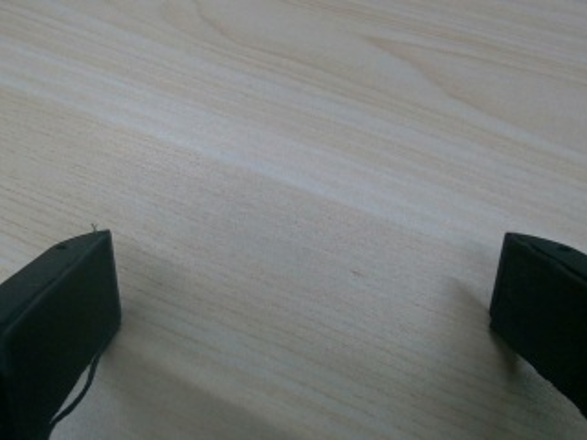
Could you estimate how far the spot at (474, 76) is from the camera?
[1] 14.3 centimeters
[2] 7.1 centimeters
[1]

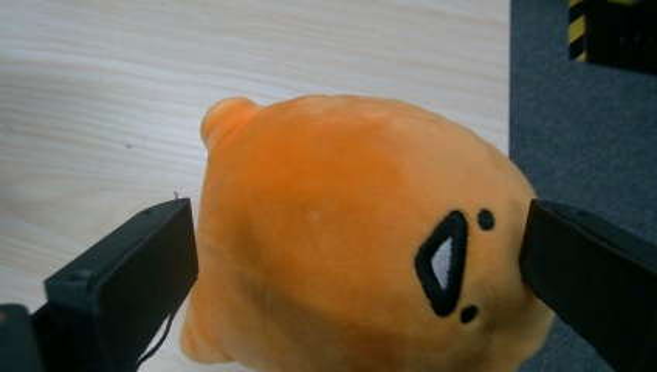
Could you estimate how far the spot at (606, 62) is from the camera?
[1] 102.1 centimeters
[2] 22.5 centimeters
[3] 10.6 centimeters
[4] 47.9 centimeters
[1]

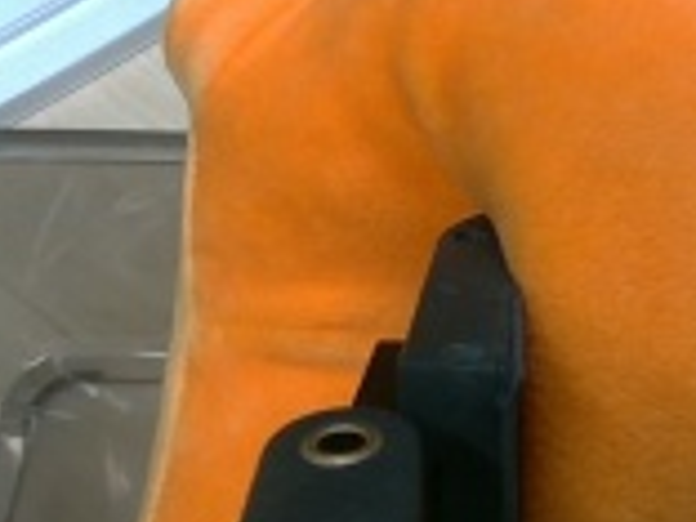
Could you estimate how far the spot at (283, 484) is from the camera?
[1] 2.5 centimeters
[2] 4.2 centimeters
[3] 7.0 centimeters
[3]

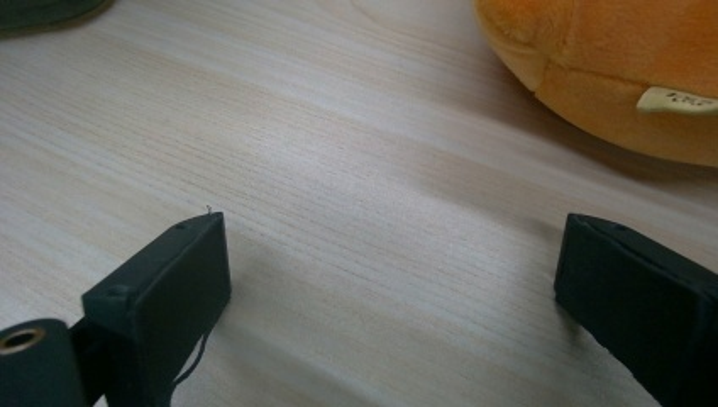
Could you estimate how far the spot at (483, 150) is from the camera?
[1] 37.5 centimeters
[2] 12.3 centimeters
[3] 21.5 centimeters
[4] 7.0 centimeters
[2]

